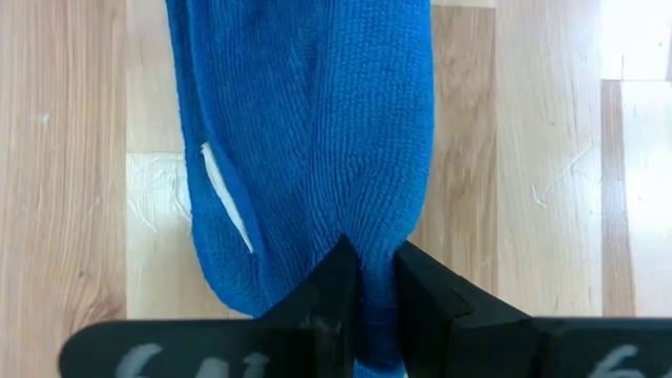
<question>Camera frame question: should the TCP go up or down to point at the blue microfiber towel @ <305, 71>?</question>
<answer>Up.</answer>
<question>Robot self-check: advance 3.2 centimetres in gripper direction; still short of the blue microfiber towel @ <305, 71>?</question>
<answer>Nope.</answer>
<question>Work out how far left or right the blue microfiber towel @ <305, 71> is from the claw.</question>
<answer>Left 2.1 centimetres.</answer>
